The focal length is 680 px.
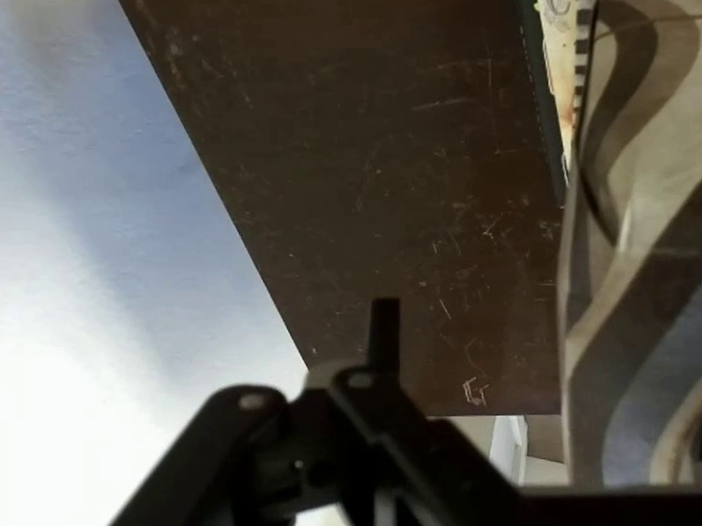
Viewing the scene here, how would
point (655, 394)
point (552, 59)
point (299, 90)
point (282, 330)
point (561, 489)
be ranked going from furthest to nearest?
point (282, 330), point (299, 90), point (552, 59), point (655, 394), point (561, 489)

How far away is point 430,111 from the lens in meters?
0.459

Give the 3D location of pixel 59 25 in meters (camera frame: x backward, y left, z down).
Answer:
(-0.732, 0.301, -0.248)

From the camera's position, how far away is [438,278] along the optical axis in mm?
547

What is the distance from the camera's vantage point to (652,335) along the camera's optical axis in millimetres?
126

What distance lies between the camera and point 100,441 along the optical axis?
776mm

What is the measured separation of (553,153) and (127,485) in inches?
24.99

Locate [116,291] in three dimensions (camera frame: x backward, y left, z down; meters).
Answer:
(-0.800, 0.265, 0.032)

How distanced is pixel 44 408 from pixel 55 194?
0.217 m

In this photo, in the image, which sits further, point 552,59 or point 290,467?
point 552,59

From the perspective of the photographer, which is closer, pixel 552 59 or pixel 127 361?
pixel 552 59

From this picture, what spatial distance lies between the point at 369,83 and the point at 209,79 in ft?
0.385

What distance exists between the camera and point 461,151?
470 mm

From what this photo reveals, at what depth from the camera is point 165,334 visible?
2.849 feet

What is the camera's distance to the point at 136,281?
827mm

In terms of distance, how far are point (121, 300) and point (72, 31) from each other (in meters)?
0.298

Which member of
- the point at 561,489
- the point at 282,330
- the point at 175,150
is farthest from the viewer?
the point at 282,330

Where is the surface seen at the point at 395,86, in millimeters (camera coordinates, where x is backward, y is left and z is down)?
(-455, -30, -118)

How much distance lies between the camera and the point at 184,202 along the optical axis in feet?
2.977

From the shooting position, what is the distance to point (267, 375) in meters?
1.071

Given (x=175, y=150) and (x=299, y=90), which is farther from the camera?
(x=175, y=150)

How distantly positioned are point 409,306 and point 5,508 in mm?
430

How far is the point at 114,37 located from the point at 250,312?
1.387 ft
